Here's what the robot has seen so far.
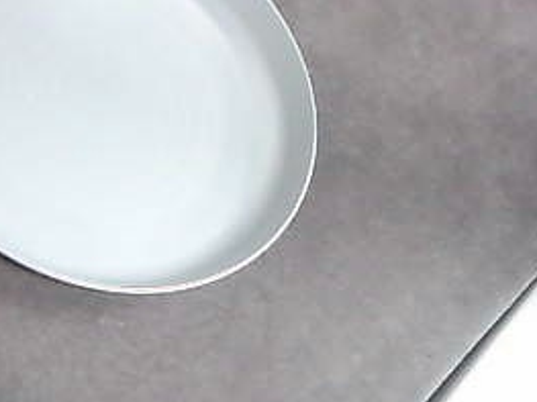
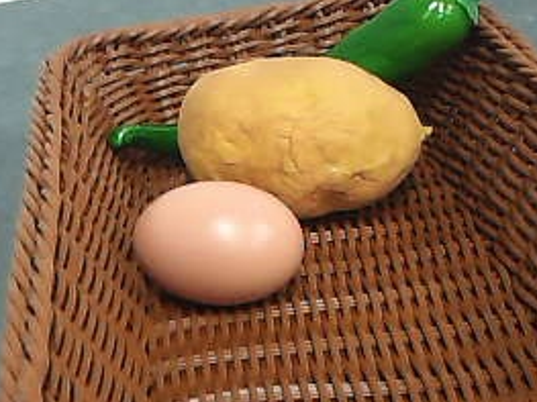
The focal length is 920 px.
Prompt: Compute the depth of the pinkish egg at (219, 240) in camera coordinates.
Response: 12.1 inches

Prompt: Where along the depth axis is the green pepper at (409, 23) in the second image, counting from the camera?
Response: 15.5 inches

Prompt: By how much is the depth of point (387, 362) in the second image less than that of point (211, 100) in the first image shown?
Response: 4.4 inches

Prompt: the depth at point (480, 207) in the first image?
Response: 18.3 inches

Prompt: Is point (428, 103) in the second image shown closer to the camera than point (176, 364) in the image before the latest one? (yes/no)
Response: no

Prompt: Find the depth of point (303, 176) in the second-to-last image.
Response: 15.9 inches

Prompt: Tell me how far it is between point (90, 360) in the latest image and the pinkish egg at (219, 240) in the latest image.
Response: 2.5 inches

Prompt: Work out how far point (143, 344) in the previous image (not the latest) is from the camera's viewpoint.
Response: 13.8 inches

